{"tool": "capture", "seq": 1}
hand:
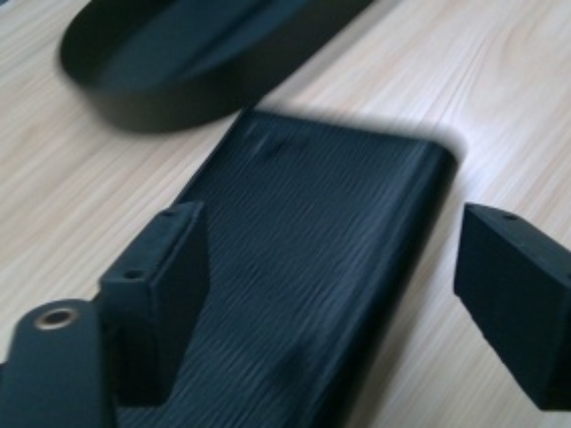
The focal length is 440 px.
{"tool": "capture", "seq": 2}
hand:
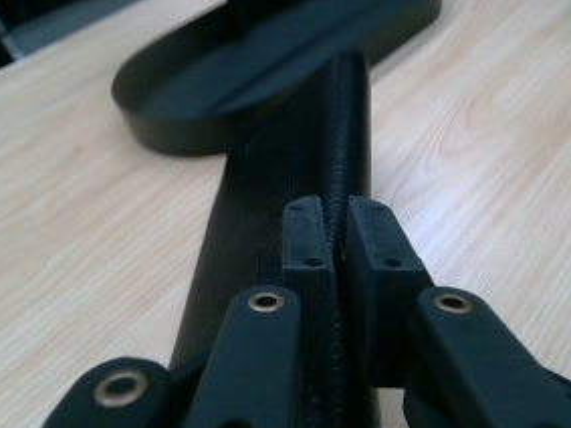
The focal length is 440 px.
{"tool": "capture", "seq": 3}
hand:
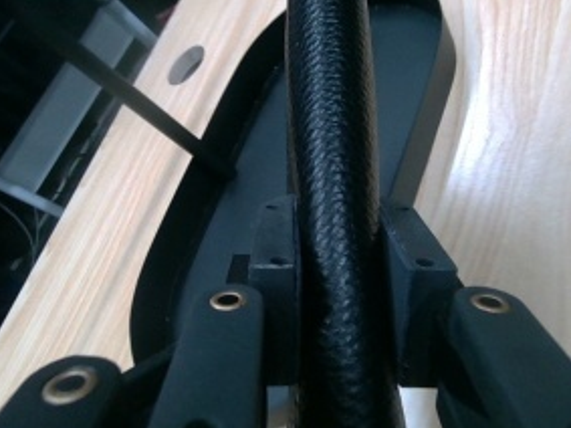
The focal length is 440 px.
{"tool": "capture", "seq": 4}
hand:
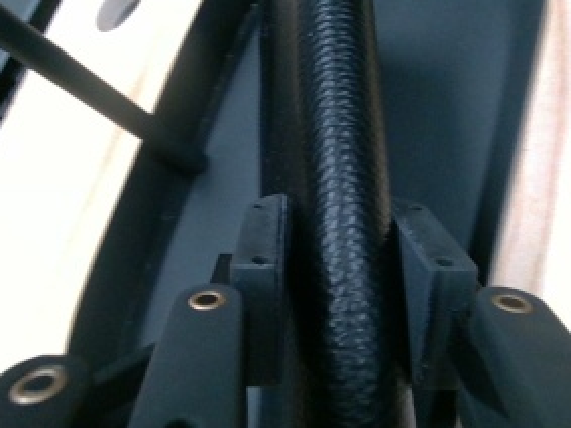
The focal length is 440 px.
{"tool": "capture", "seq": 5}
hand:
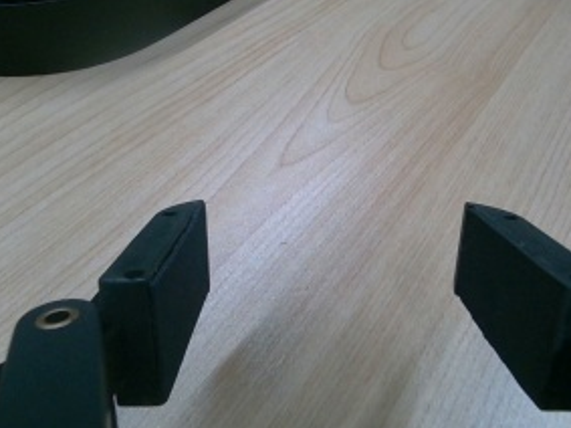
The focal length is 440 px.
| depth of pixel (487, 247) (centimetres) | 9 |
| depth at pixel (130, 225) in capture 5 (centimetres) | 14 |
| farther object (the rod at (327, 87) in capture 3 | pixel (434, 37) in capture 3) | pixel (434, 37) in capture 3 |
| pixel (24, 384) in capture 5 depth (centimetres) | 5 |
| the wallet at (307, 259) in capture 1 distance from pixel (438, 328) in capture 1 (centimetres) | 5 |
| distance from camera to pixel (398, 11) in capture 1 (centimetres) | 24 |
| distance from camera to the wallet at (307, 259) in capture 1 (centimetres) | 14 |
